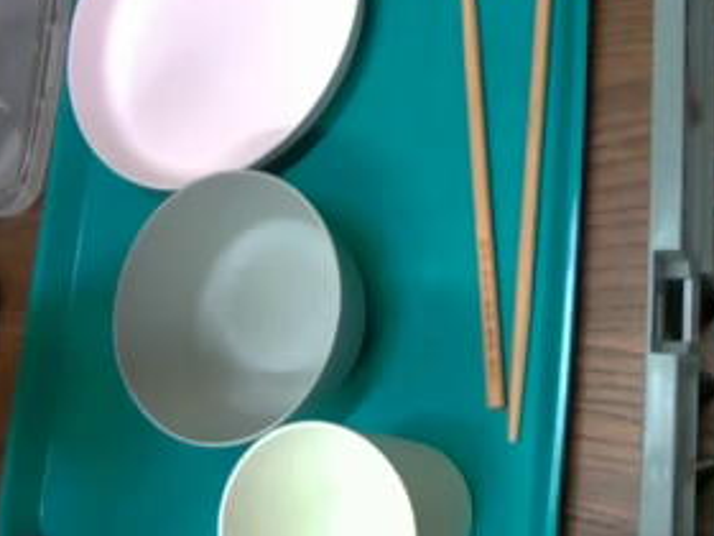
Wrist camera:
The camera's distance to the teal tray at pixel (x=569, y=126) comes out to 34.8 cm.
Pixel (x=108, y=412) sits 45.2 cm from the camera.
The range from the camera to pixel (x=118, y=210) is 47.4 cm.
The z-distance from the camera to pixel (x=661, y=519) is 21.5 cm.
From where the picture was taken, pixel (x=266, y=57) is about 43.9 cm away.
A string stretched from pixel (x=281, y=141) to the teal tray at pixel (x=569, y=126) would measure 13.9 cm.
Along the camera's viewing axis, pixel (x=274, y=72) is 43.5 cm out.
